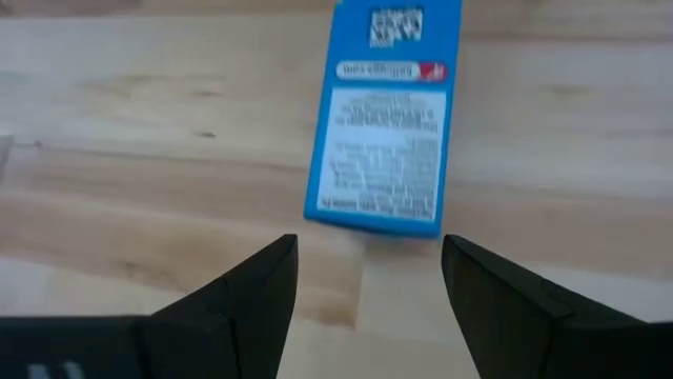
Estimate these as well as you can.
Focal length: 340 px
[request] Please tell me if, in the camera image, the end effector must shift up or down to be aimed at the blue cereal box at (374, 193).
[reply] Up.
